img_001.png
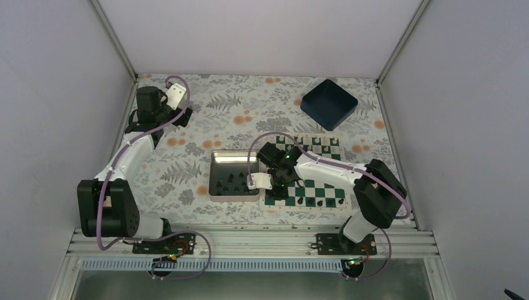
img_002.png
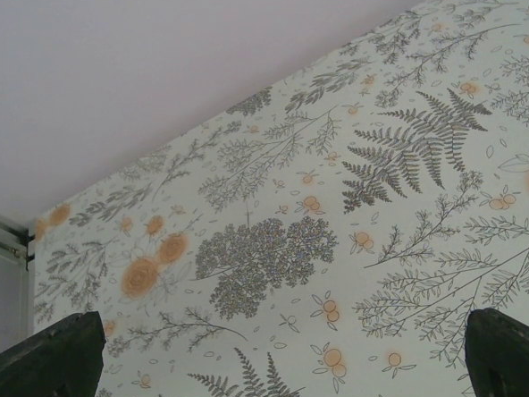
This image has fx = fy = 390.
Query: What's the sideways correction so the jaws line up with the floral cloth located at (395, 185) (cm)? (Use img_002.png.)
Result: 9.8 to the right
